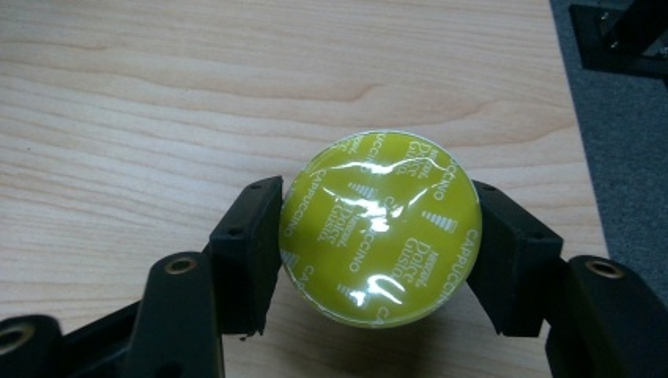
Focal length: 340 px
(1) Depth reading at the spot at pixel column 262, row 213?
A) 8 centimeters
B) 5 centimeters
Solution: A) 8 centimeters
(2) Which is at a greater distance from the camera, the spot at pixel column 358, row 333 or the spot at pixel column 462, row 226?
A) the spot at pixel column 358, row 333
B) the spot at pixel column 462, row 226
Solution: A) the spot at pixel column 358, row 333
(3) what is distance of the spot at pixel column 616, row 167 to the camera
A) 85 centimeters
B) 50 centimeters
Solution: A) 85 centimeters
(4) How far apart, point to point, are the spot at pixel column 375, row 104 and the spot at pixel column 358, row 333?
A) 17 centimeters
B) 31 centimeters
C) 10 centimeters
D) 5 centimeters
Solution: C) 10 centimeters
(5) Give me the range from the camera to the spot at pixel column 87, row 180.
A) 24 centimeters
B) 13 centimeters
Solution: B) 13 centimeters
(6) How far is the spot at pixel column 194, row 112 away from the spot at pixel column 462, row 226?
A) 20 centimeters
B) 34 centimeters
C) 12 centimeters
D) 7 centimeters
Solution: C) 12 centimeters
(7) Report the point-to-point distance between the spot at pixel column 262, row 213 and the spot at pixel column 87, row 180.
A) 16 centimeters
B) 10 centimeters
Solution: B) 10 centimeters
